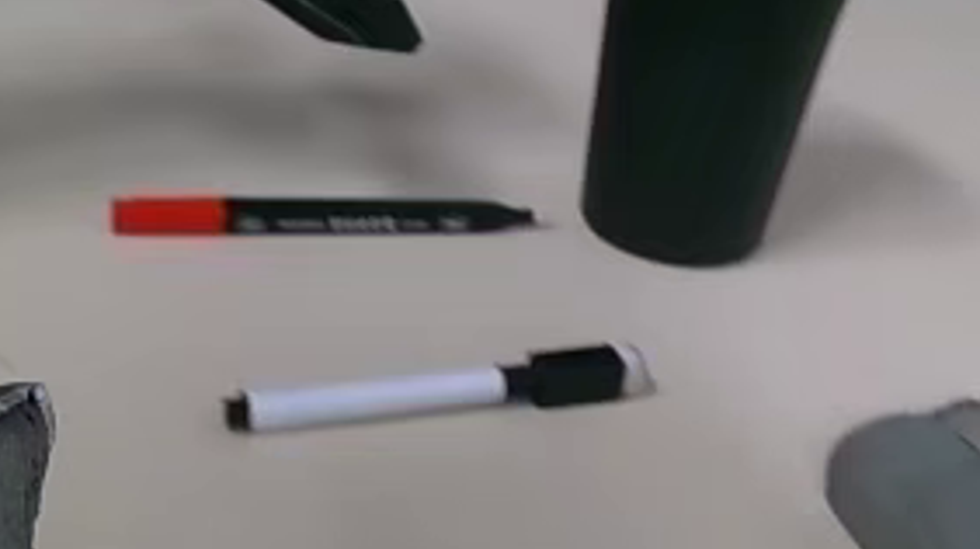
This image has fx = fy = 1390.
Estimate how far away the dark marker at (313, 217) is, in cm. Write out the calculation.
Actual span ≈ 13.0 cm
Edges: (112, 217), (533, 217)
Apparent span = 533 − 112 = 421 px
Depth = focal length × actual span ÷ apparent span = 1390 × 13.0 ÷ 421 = 42.9 cm
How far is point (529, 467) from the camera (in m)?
0.332
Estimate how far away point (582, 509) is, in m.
0.320
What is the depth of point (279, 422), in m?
0.332
